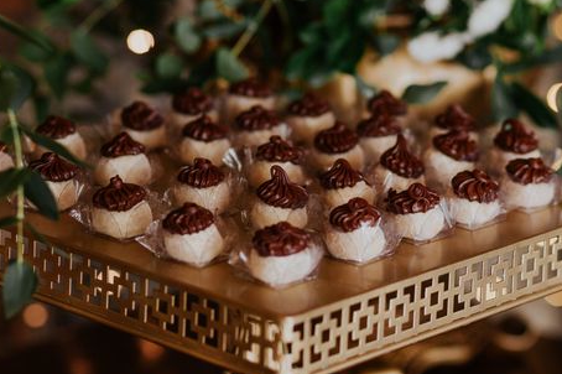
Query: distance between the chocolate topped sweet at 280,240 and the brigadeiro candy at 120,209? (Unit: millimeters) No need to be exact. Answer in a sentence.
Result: The straight-line distance between the chocolate topped sweet at 280,240 and the brigadeiro candy at 120,209 is 97 millimeters.
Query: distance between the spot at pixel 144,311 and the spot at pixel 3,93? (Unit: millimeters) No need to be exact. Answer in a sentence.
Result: The straight-line distance between the spot at pixel 144,311 and the spot at pixel 3,93 is 135 millimeters.
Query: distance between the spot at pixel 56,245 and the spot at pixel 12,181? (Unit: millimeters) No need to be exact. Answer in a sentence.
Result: The straight-line distance between the spot at pixel 56,245 and the spot at pixel 12,181 is 111 millimeters.
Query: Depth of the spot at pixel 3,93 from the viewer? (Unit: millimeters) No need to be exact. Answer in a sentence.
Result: The estimated depth of the spot at pixel 3,93 from the camera is 808 millimeters.
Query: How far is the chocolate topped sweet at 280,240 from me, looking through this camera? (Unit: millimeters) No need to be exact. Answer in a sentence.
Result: The distance between the lens and the chocolate topped sweet at 280,240 is 862 millimeters.
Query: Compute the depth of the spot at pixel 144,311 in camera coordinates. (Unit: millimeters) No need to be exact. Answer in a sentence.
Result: The estimated depth of the spot at pixel 144,311 from the camera is 875 millimeters.
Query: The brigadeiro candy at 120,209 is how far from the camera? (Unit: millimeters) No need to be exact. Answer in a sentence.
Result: Relative to the camera, the brigadeiro candy at 120,209 sits at a depth of 914 millimeters.
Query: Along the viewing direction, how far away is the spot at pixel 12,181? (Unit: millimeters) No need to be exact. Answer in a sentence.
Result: The camera's distance to the spot at pixel 12,181 comes out to 807 millimeters.
